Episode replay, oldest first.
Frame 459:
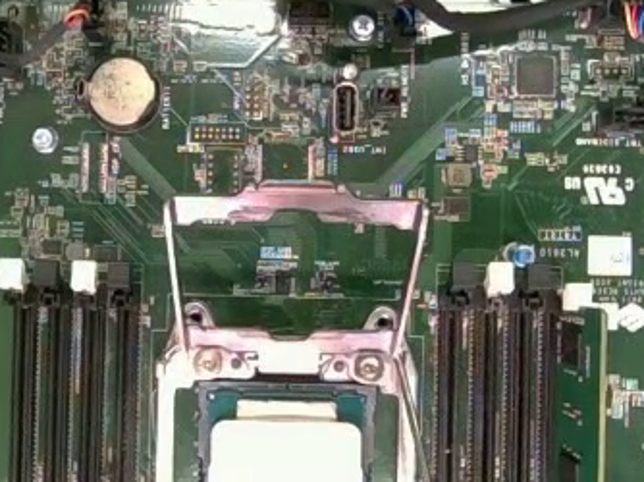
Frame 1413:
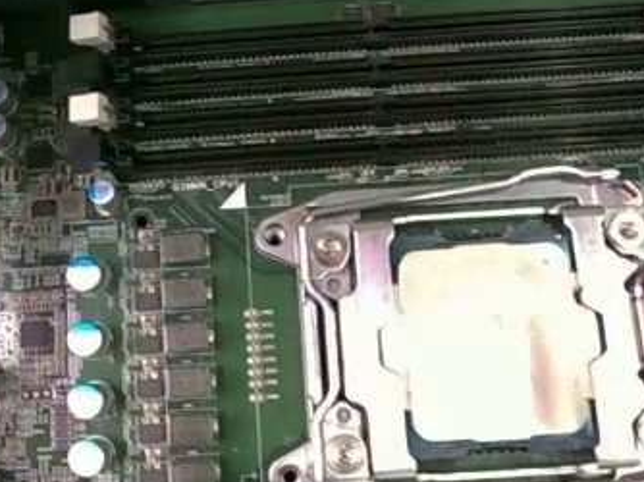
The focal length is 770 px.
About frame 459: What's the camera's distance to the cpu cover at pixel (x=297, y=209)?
Approximately 22.2 cm
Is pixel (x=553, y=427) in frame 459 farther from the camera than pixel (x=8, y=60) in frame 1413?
Yes
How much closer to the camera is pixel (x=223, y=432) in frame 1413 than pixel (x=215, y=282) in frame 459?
5.0 cm
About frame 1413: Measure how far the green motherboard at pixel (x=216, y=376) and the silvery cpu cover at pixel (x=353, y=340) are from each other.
Approximately 3.3 cm
